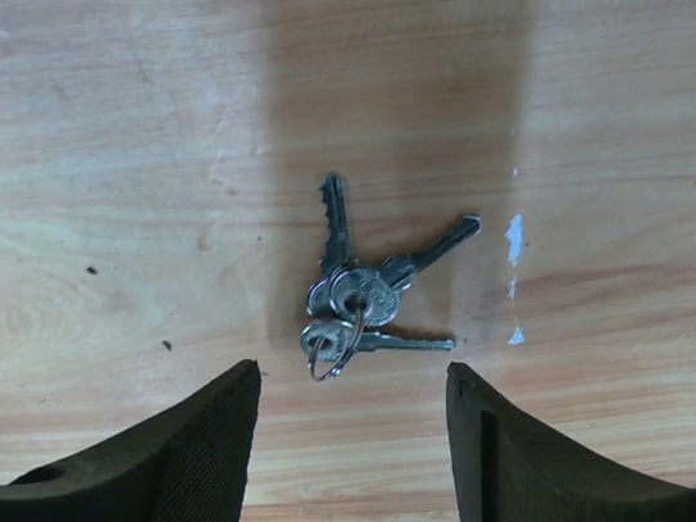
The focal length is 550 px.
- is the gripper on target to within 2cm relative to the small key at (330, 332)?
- yes
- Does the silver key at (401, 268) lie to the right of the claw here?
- yes
